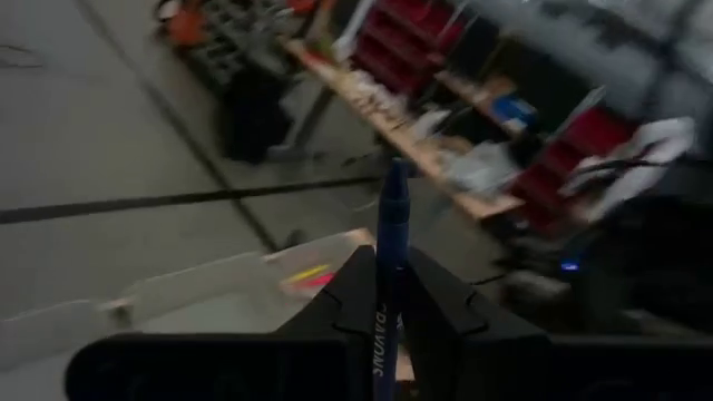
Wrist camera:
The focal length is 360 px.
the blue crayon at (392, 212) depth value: 0.08 metres.
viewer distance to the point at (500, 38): 4.07 metres.
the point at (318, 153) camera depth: 3.15 metres.
